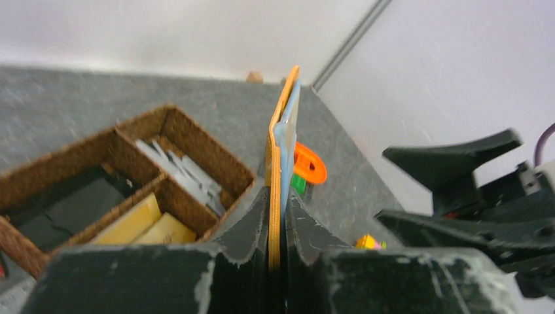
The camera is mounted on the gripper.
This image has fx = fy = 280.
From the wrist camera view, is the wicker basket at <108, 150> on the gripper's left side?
Yes
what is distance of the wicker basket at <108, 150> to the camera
392 mm.
